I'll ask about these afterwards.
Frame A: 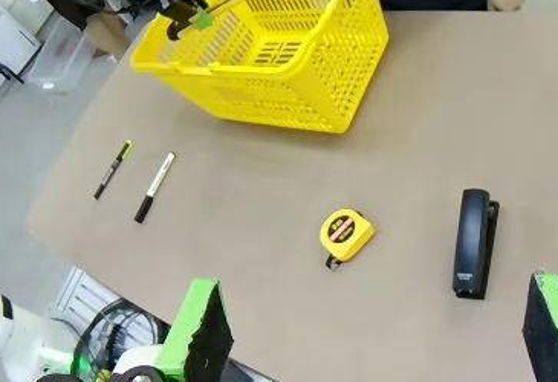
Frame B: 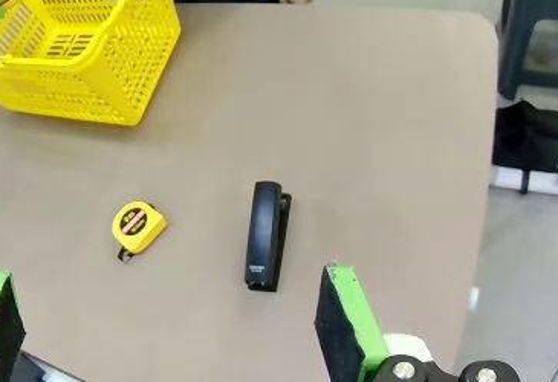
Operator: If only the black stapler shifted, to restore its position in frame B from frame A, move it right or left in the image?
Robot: left
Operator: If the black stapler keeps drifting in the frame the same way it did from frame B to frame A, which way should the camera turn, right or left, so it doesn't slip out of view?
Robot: right
